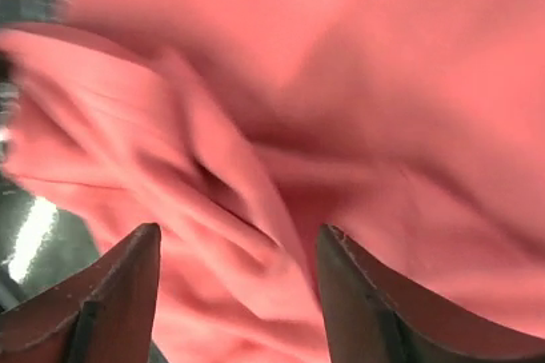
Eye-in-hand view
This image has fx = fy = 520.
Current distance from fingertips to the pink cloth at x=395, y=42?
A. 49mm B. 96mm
B
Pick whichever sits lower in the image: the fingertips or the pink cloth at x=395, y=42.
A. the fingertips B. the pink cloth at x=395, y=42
A
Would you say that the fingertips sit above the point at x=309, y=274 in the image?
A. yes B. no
A
